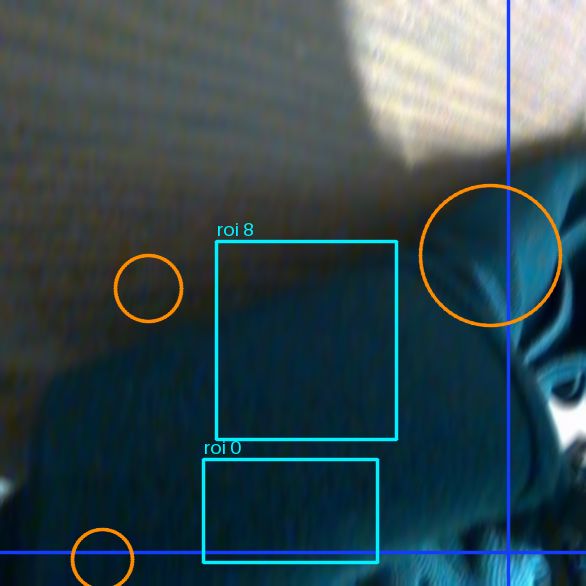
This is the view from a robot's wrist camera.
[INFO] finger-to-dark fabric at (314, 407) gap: 3 cm
